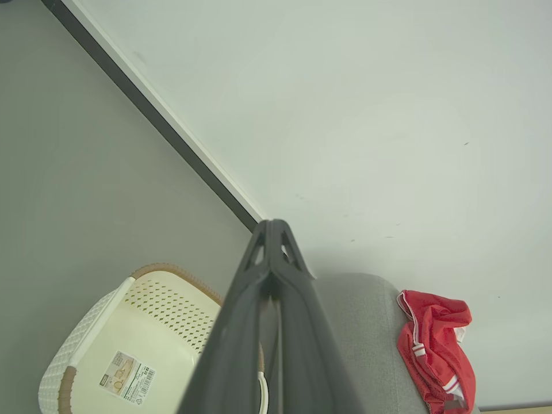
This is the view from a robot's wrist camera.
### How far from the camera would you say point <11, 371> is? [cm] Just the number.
31.6

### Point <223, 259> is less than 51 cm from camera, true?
Nope.

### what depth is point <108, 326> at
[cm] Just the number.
43.5

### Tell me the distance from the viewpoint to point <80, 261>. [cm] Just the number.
44.2

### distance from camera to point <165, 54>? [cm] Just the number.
56.9

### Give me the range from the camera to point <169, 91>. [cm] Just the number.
61.2

